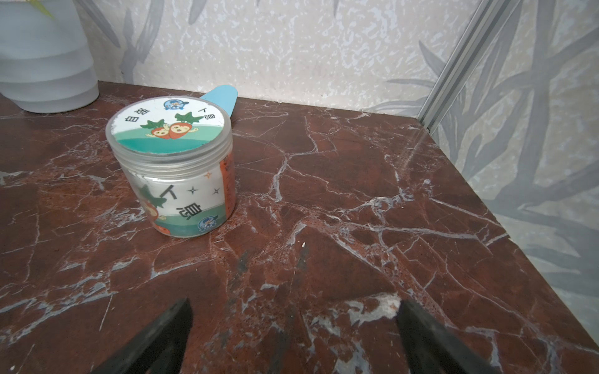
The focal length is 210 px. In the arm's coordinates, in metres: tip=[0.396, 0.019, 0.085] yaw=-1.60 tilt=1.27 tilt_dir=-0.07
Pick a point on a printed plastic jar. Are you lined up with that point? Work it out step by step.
Printed plastic jar: pixel (169, 136)
Going straight down, the gripper lands at: (277, 349)
Error right in the image ≈ -0.084 m
Error up in the image ≈ 0.097 m
Image right, in the arm's axes = (cos(yaw), sin(yaw)) = (cos(-1.60), sin(-1.60)) = (-0.029, -1.000)
Image up, in the arm's axes = (-sin(yaw), cos(yaw)) = (1.000, -0.029)
Move = error right · image right + error up · image up = -0.084 · (-0.029, -1.000) + 0.097 · (1.000, -0.029) = (0.099, 0.081) m
Target = tip + move = (0.396, 0.019) + (0.099, 0.081) = (0.495, 0.100) m
Distance to move = √(0.099² + 0.081²) = 0.128 m
Lined up (within 0.02 m)? 0.128 ≥ 0.02, so no
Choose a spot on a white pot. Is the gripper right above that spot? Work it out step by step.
White pot: pixel (48, 81)
Going straight down, the gripper lands at: (277, 349)
Error right in the image ≈ -0.292 m
Error up in the image ≈ 0.244 m
Image right, in the arm's axes = (cos(yaw), sin(yaw)) = (cos(-1.60), sin(-1.60)) = (-0.029, -1.000)
Image up, in the arm's axes = (-sin(yaw), cos(yaw)) = (1.000, -0.029)
Move = error right · image right + error up · image up = -0.292 · (-0.029, -1.000) + 0.244 · (1.000, -0.029) = (0.252, 0.285) m
Target = tip + move = (0.396, 0.019) + (0.252, 0.285) = (0.648, 0.304) m
Distance to move = √(0.252² + 0.285²) = 0.380 m
Lined up (within 0.02 m)? 0.380 ≥ 0.02, so no
